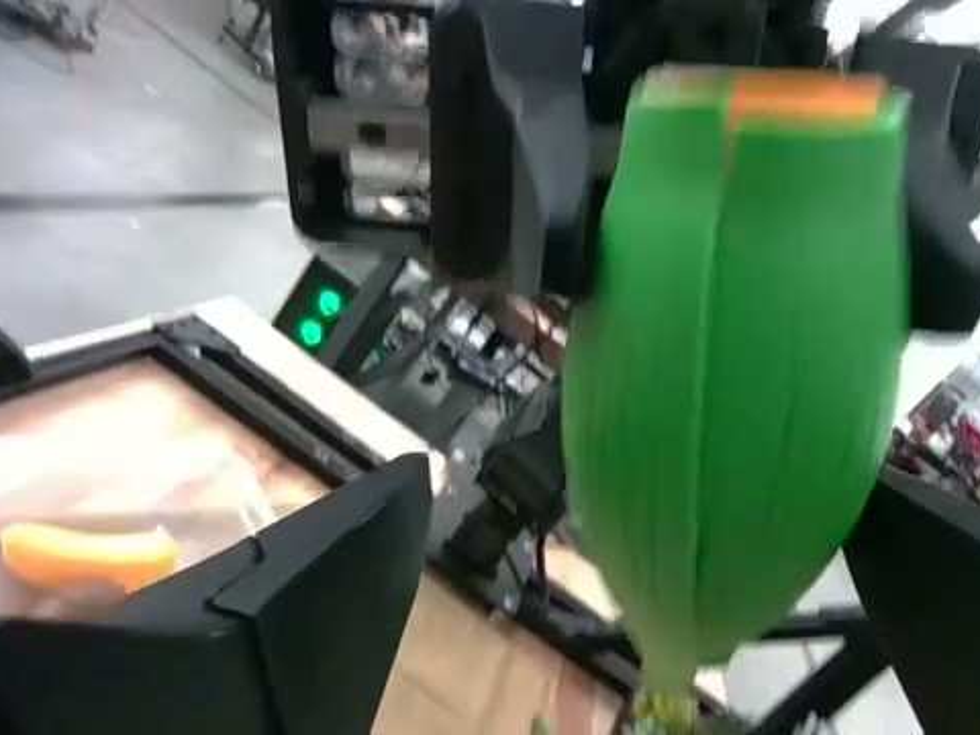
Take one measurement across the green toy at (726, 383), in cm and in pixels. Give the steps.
Actual size ≈ 4.3 cm
Edge pixels: (565, 362), (893, 405)
Size in pixels = sqrt((893 - 565)^2 + (405 - 362)^2) = 331 px
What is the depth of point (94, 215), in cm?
237.0
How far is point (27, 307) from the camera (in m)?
1.80
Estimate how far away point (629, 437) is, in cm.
8.3
